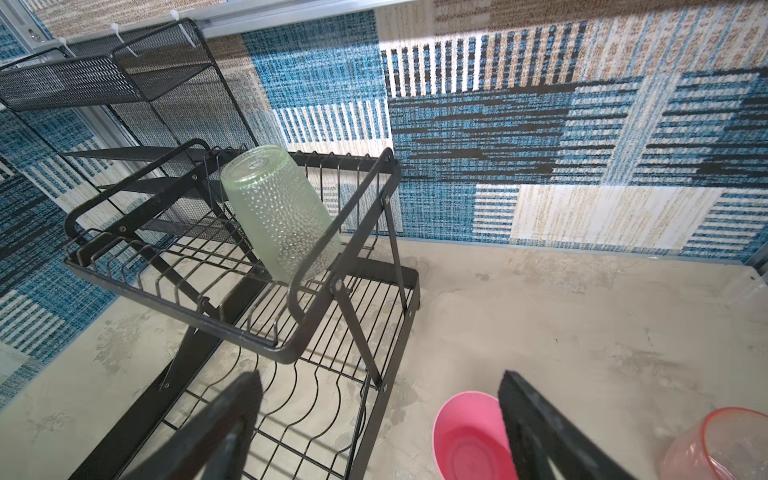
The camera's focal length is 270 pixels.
- If a caption for this image read 'the upturned pale green cup at (282, 212) is on the right, the opaque pink cup at (469, 436) is on the left', would the caption contain an error?
= yes
- If this photo were flipped top-to-bottom, on which side of centre would the black dish rack at (232, 328) be: right or left?
= left
- If the image were flipped only top to bottom, which side of the opaque pink cup at (469, 436) would the upturned pale green cup at (282, 212) be on, right or left?
= left
- If pixels are streamed from the bottom row upward, does the opaque pink cup at (469, 436) arrive after the upturned pale green cup at (282, 212)?
= no
